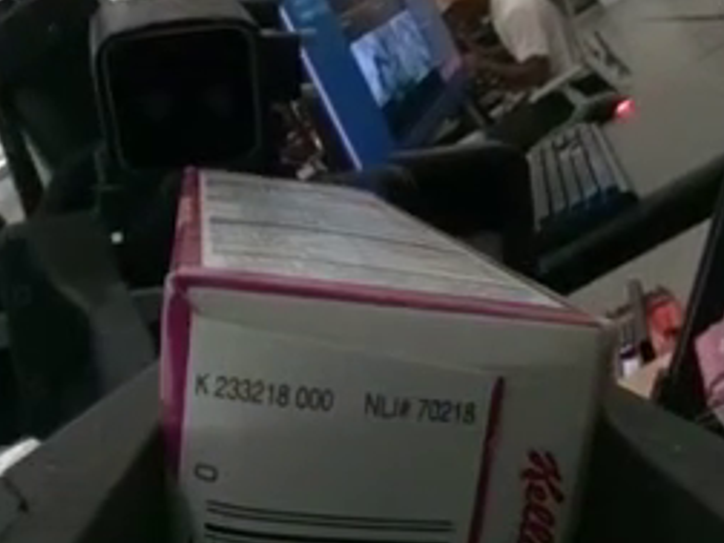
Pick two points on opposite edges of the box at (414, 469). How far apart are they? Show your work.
Physical size ~ 3.6 cm
Edges: (171, 454), (578, 480)
Size in the image = sqrt((578 - 171)**2 + (480 - 454)**2) = 408 px
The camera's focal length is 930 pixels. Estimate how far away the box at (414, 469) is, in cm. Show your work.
Distance from the camera = focal length * physical size / size in the image = 930 * 3.6 / 408 = 8.2 cm
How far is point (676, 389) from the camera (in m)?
0.64
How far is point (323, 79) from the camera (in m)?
0.96
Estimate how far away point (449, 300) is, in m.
0.08
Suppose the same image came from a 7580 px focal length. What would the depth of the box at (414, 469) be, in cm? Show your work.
Distance from the camera = focal length * physical size / size in the image = 7580 * 3.6 / 408 = 66.9 cm
